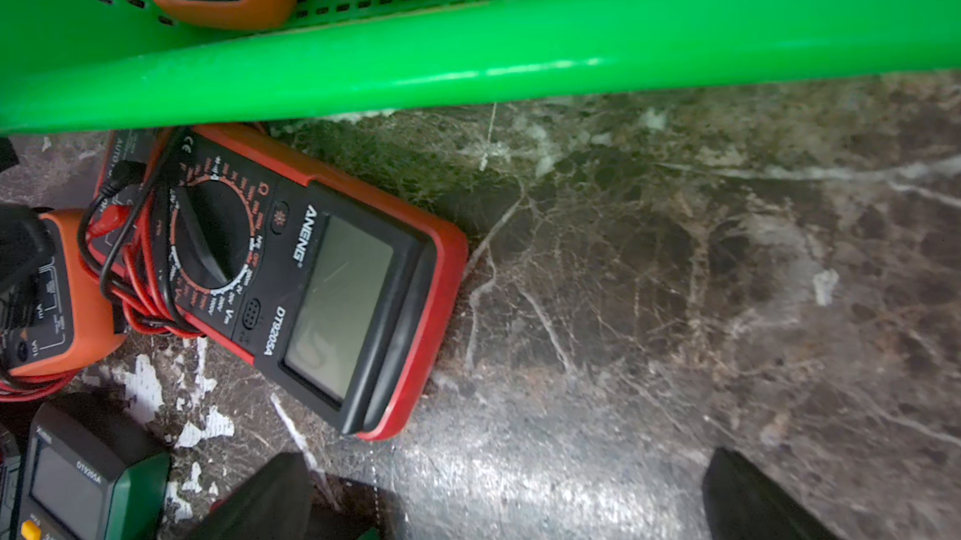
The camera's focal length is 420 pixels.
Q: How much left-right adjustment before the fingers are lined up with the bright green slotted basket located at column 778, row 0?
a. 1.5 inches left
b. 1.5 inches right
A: b
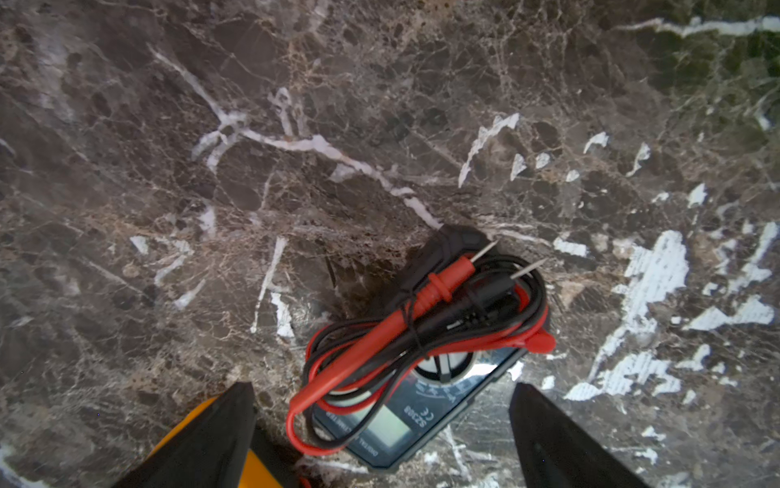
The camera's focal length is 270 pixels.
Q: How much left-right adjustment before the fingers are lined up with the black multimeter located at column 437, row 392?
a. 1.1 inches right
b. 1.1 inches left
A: a
